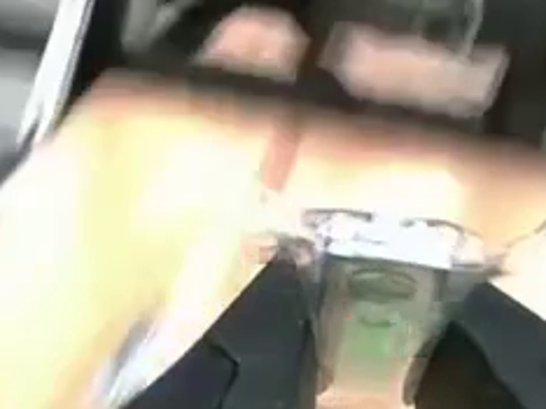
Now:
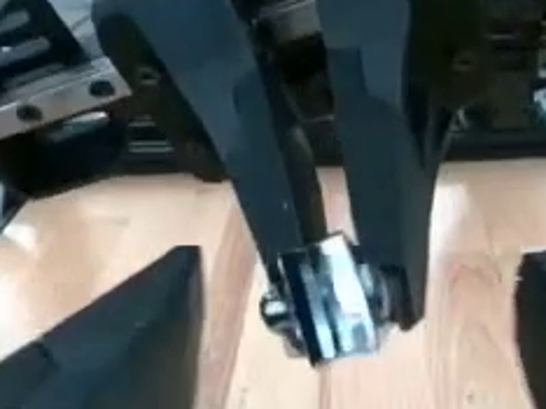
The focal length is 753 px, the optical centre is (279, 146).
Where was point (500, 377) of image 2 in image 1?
hidden
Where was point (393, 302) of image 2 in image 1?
moved
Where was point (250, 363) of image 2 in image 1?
hidden
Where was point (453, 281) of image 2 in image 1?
hidden
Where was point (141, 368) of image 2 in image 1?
on the gripper
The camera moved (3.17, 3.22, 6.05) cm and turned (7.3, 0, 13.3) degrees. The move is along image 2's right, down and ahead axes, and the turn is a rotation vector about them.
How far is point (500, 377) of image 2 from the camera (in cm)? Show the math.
Match in image 1: hidden, so can't triangulate
Depth: about 33.6 cm
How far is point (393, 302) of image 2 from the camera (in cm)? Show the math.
Match in image 1: it moved, so can't triangulate
Depth: about 11.4 cm
